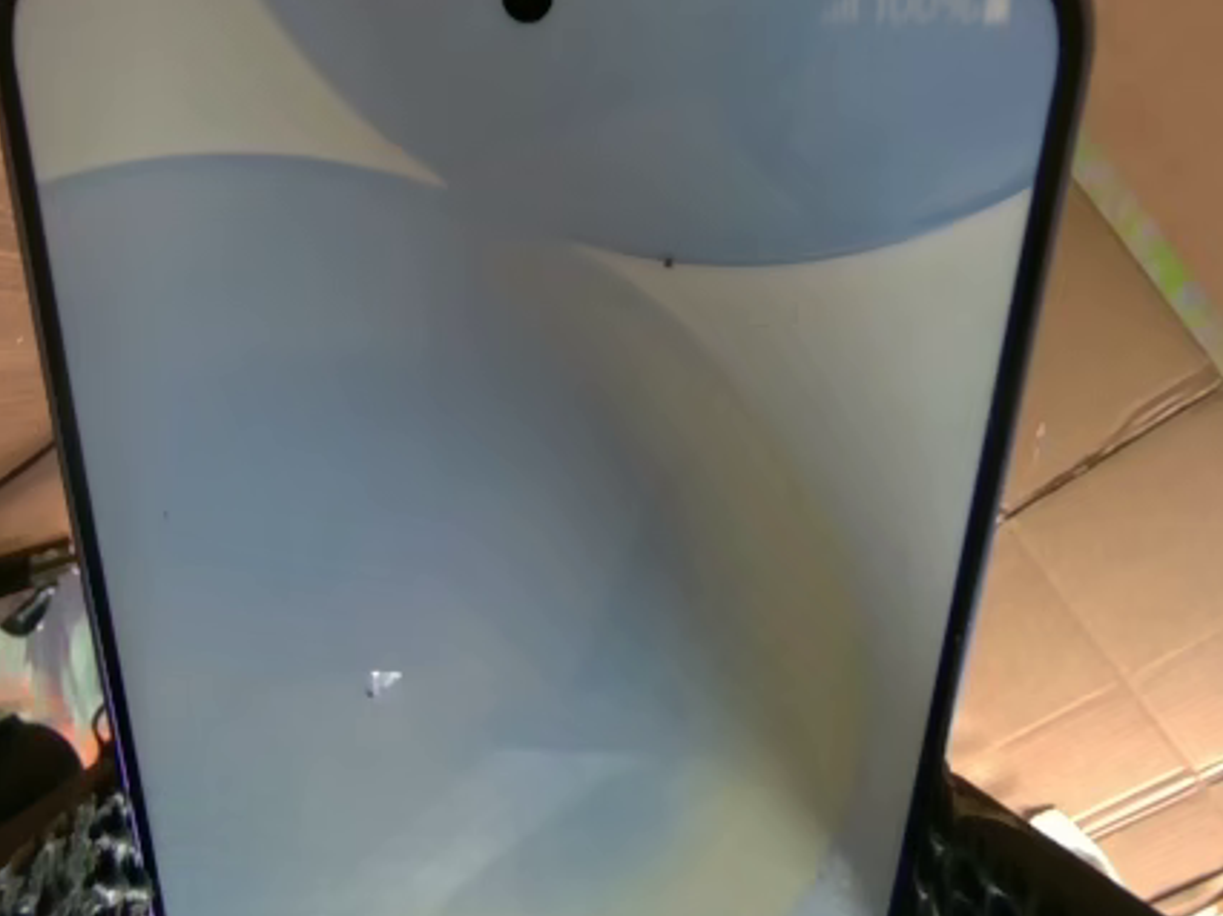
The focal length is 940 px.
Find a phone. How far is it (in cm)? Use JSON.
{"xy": [535, 248], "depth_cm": 6.7}
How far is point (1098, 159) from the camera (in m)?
0.763
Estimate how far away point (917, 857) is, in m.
0.087
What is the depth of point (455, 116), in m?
0.064
